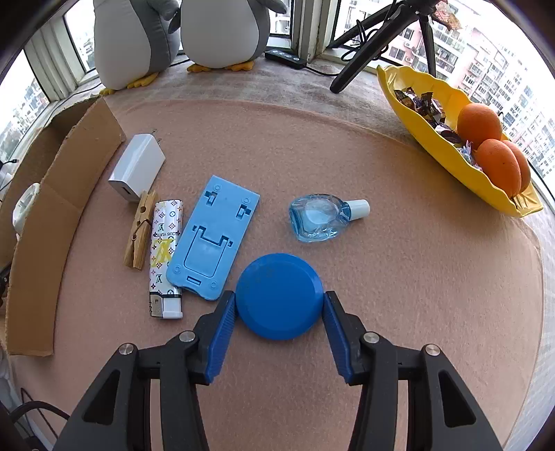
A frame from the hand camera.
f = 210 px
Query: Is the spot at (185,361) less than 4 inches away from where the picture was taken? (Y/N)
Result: Y
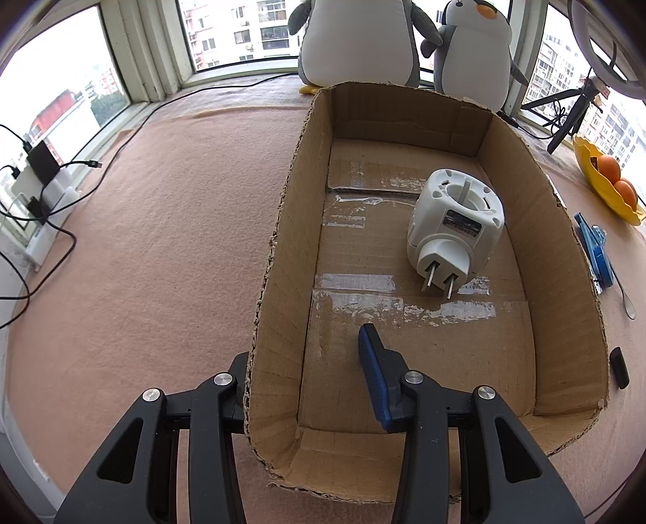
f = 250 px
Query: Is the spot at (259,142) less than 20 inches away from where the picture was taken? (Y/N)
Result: Y
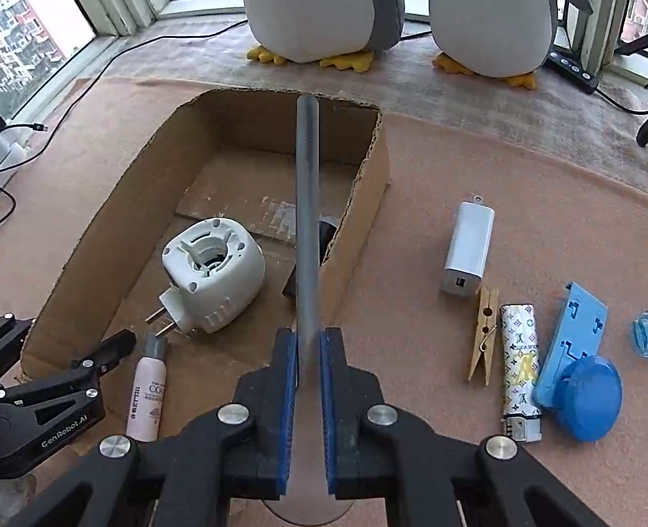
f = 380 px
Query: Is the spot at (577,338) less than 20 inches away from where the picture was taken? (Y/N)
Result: Y
